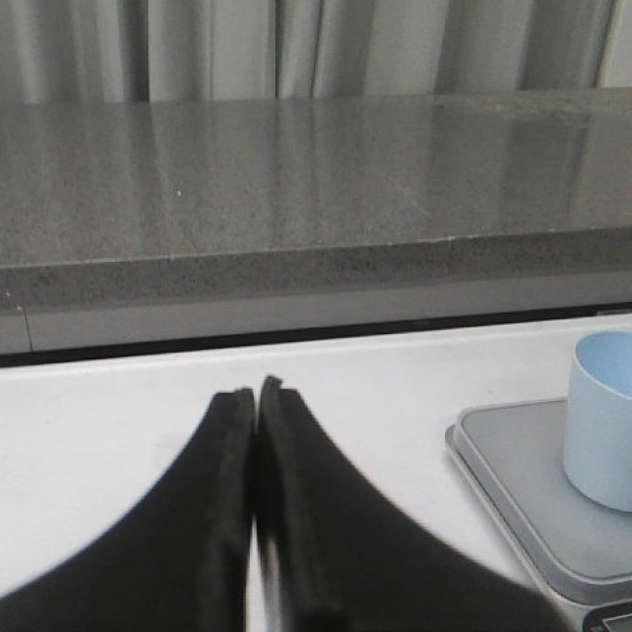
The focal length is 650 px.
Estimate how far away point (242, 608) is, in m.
0.081
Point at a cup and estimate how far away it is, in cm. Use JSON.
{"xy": [623, 412], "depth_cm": 34.1}
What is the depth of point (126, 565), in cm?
6.6
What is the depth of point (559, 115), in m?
1.012
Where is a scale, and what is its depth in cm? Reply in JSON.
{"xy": [605, 564], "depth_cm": 34.5}
